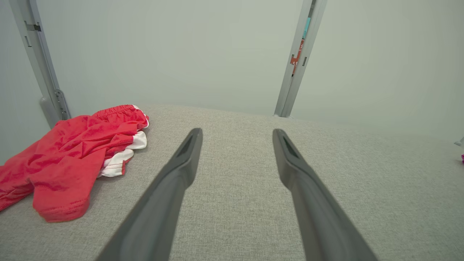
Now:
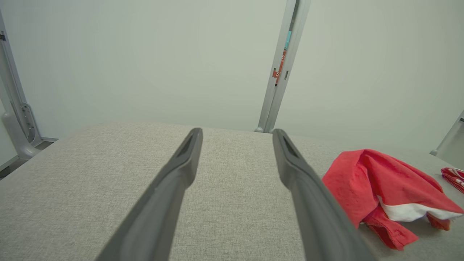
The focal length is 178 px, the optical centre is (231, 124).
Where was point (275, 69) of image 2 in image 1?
[293, 56]
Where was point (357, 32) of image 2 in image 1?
[379, 16]
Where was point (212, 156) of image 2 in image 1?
[234, 133]
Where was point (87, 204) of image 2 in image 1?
[129, 167]
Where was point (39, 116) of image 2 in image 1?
[71, 101]
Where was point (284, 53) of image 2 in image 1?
[303, 39]
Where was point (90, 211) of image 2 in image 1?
[133, 172]
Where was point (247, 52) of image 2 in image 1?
[266, 38]
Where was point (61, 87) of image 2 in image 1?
[91, 74]
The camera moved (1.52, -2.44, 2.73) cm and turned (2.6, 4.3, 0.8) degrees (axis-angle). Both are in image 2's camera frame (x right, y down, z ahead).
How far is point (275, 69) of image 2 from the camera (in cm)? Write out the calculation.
Match in image 1: (293, 56)
Lens distortion: small
Corrected for the turn = (293, 56) rotated by (-2.6, -4.3, -0.8) degrees = (277, 66)
Disparity in y = 66 - 69 = -3 px, too small to triangulate
Depth by eye ≈ 68.7 cm
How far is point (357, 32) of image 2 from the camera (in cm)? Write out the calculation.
Match in image 1: (379, 16)
Lens distortion: too large to triangulate
Depth by eye ≈ 63.7 cm
